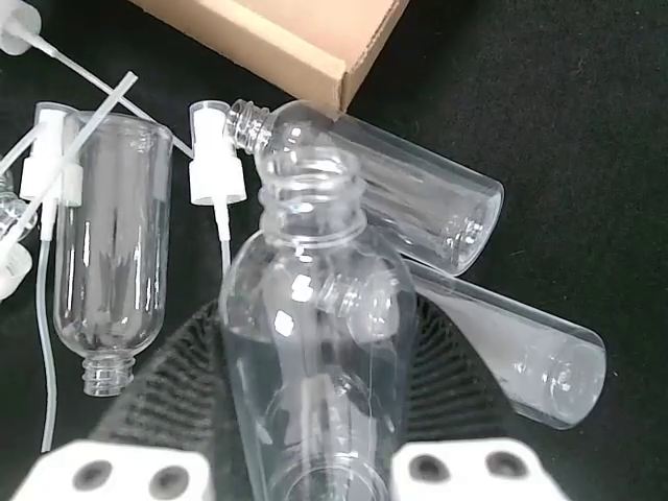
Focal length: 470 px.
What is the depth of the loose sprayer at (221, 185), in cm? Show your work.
Physical size: about 2.2 cm
Edges: (190, 190), (243, 182)
Size in the image = sqrt((243 - 190)^2 + (190 - 182)^2) = 54 px
Depth = focal length * physical size / size in the image = 470 * 2.2 / 54 = 19.1 cm
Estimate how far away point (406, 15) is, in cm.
21.0
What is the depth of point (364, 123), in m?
0.19
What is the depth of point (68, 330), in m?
0.18
